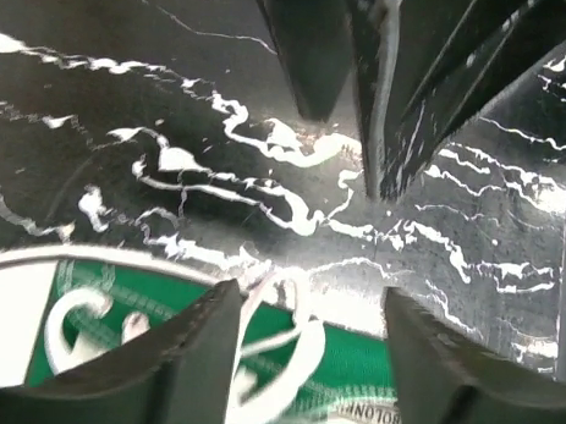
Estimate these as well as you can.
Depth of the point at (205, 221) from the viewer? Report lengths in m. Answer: about 0.260m
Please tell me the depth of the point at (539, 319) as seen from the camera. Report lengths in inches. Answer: about 11.3in
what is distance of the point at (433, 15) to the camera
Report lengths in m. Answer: about 0.114m
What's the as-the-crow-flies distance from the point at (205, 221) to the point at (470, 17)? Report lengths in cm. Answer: about 17.5cm
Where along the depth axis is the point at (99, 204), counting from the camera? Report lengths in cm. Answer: about 25.1cm
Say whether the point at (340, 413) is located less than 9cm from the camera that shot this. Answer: no
